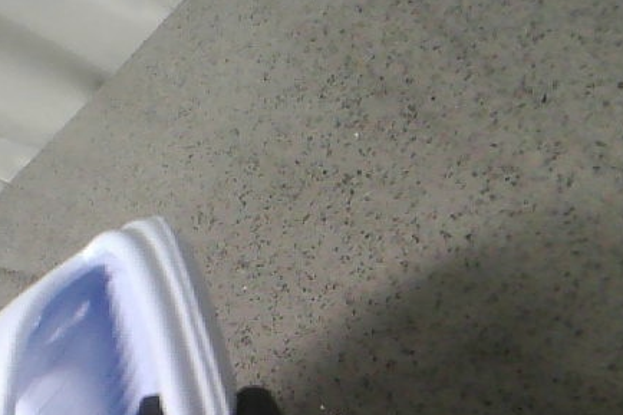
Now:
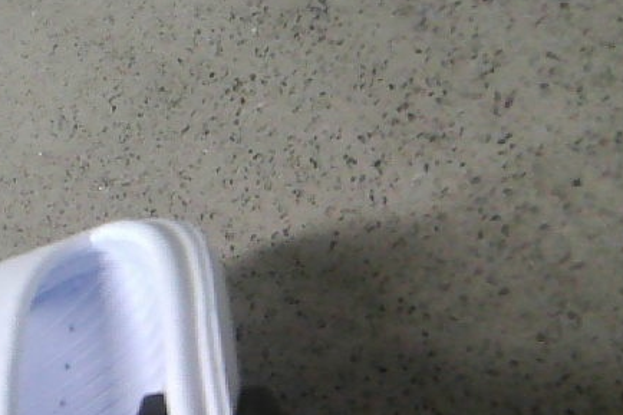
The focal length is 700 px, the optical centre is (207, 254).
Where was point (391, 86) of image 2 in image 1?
[474, 174]
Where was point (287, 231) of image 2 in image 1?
[399, 295]
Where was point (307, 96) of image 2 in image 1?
[406, 185]
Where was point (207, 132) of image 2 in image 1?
[325, 219]
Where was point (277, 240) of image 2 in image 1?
[391, 303]
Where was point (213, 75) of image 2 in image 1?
[325, 172]
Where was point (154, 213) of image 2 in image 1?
[285, 287]
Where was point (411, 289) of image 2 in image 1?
[504, 335]
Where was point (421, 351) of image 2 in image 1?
[517, 385]
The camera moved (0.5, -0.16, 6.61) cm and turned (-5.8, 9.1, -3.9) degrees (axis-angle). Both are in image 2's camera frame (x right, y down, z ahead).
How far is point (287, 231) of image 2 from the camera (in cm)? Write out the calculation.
Match in image 1: (399, 295)
Lens distortion: small
With the camera's turn undone = (399, 295) rotated by (5.8, -9.1, 3.9) degrees = (283, 233)
Shift in x = 283 - 287 = -4 px, too small to triangulate
Depth ≈ 24.0 cm
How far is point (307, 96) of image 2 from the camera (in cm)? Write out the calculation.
Match in image 1: (406, 185)
Lens distortion: small
With the camera's turn undone = (406, 185) rotated by (5.8, -9.1, 3.9) degrees = (299, 126)
Shift in y = 126 - 96 = 30 px
Pixels from centre = 126 - 254 = -128 px
Depth = (focal length × move down - pixels from centre × move ahead) / shift = (700 × (-0.16) - (-128) × 6.61) / 30 = (-112 - (-846.08)) / 30 = 734.08 / 30 = 24.5 cm
